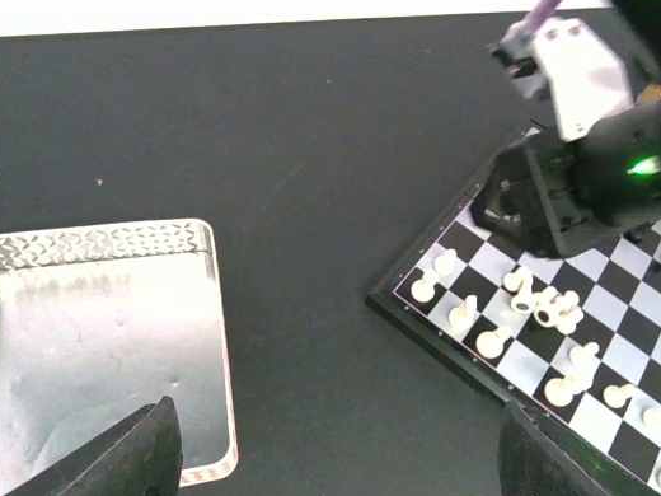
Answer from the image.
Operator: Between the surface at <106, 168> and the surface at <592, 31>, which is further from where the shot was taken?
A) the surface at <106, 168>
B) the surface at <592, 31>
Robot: B
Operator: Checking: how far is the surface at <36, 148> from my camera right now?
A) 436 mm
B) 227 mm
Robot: A
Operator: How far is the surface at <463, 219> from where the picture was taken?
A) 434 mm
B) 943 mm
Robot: A
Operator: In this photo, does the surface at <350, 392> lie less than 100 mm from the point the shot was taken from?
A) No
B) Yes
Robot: A
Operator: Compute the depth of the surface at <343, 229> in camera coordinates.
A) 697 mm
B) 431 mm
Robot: B
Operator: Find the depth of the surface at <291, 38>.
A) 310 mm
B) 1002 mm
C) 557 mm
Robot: C
